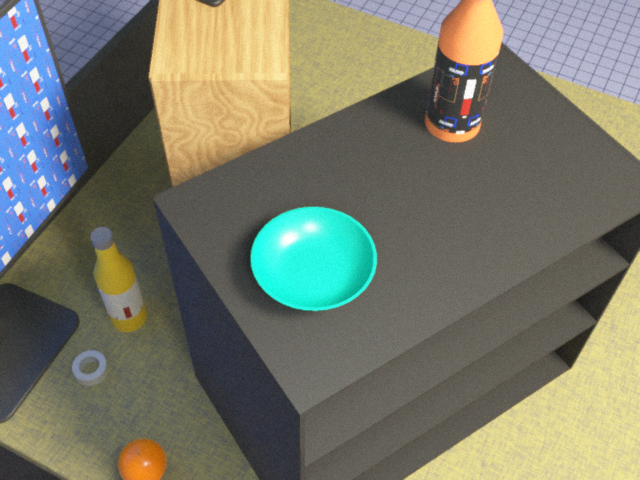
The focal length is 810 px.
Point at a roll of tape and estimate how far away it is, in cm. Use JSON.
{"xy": [86, 359], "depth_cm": 130.6}
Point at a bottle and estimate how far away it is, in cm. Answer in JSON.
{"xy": [117, 283], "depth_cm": 123.7}
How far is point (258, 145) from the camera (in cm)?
106.8
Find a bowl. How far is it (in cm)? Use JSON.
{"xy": [313, 258], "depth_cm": 88.6}
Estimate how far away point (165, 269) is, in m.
1.425
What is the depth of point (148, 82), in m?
1.600
